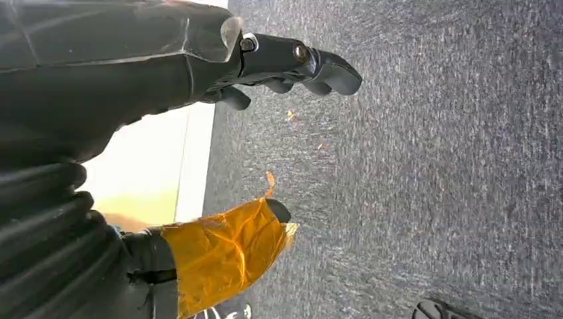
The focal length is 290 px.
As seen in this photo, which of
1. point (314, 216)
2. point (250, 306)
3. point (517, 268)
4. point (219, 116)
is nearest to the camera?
point (517, 268)

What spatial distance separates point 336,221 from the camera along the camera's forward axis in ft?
2.484

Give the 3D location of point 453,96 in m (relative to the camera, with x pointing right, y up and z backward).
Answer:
(0.333, 0.128, -0.563)

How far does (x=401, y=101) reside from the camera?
2.132 feet

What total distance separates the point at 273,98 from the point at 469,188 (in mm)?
717

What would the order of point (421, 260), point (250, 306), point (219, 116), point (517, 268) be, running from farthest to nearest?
point (219, 116), point (250, 306), point (421, 260), point (517, 268)

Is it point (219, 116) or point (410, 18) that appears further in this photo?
point (219, 116)

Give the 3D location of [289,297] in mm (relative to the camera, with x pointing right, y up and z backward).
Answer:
(9, -415, -860)

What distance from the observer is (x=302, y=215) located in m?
0.862

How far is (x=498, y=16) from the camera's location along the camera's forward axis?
516 mm

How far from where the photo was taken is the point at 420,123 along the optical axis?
60.9 cm

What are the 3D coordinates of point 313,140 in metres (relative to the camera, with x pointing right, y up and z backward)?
(0.083, 0.061, -0.863)

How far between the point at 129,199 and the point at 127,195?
0.020 m

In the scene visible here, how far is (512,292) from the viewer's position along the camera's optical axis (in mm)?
455

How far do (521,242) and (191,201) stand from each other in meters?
1.300

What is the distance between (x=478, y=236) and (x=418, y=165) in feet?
0.561

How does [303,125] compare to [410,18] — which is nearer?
[410,18]

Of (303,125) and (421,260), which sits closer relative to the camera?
(421,260)

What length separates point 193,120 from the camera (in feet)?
4.617

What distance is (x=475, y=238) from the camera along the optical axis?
1.658 feet

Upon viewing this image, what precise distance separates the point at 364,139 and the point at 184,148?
0.976m

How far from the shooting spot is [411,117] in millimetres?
624

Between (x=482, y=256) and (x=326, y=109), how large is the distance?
1.704ft
